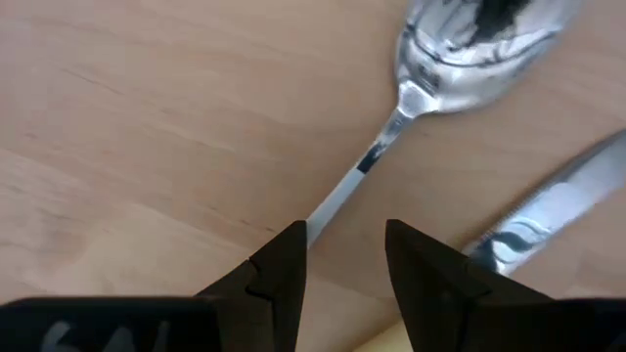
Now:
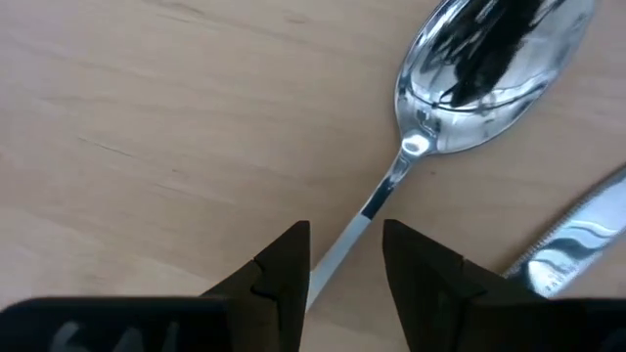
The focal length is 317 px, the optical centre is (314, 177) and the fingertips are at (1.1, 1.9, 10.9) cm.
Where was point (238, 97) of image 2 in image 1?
[236, 37]
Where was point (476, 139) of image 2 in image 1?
[474, 98]
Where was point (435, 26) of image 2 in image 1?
out of view
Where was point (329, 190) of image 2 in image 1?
[325, 143]
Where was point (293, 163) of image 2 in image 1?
[291, 113]
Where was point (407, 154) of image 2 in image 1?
[401, 114]
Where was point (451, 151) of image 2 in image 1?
[446, 111]
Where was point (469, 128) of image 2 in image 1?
[470, 85]
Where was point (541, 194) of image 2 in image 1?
[525, 163]
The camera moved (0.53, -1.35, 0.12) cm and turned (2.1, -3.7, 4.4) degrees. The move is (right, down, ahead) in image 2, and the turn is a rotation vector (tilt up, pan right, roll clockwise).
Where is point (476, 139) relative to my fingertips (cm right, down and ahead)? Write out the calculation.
Match in image 1: (474, 98)
Lens distortion: small
With the camera's turn undone = (474, 98) rotated by (-2.1, 3.7, -4.4) degrees = (493, 95)
Parallax in y = 95 - 139 = -44 px
Pixels from centre = 95 - 177 = -82 px
Depth = (focal length × move down - pixels from centre × move ahead) / parallax = (317 × (-1.35) - (-82) × 0.12) / (-44) = (-427.95 - (-9.84)) / (-44) = -418.11 / (-44) = 9.5 cm
Right of the camera = (x - centre x) × depth / focal length = (476 - 314) × 9.5 / 317 = 4.9 cm
Down from the camera = (y - centre y) × depth / focal length = (139 - 177) × 9.5 / 317 = -1.1 cm
From the fingertips = (right, down, depth) - fingertips = (4.9, -1.1, 9.5) - (1.1, 1.9, 10.9) = (3.8, -3.0, -1.4) cm
Between the fingers? no
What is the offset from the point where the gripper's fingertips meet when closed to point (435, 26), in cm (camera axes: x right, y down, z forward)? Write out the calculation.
Match in image 1: out of view, so can't triangulate
Estimated depth ≈ 9.4 cm
Right of the camera = (x - centre x) × depth / focal length = (435 - 314) × 9.4 / 317 = 3.6 cm
Down from the camera = (y - centre y) × depth / focal length = (26 - 177) × 9.4 / 317 = -4.5 cm
From the fingertips = (right, down, depth) - fingertips = (3.6, -4.5, 9.4) - (1.1, 1.9, 10.9) = (2.5, -6.4, -1.5) cm
Between the fingers? no
